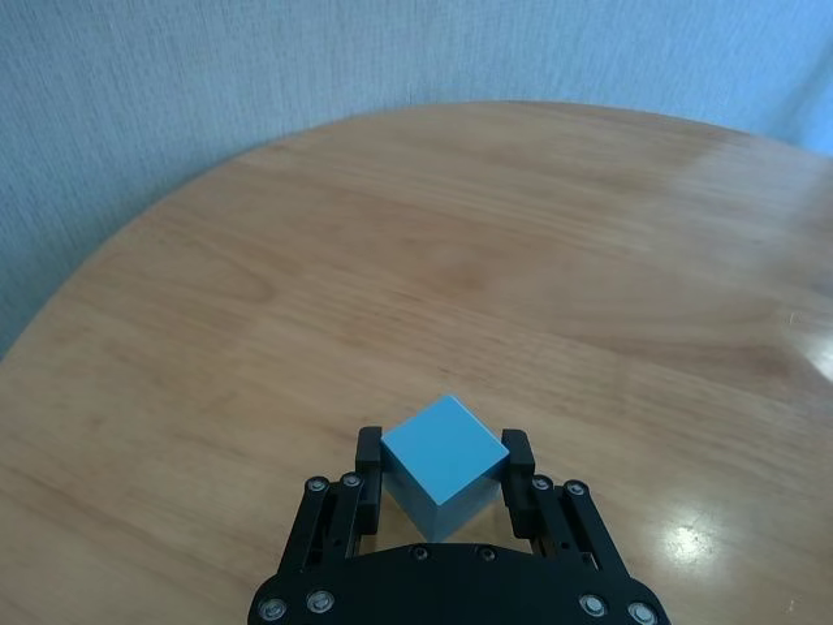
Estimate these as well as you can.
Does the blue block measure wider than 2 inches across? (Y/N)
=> N
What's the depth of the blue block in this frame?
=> ~6.3 inches
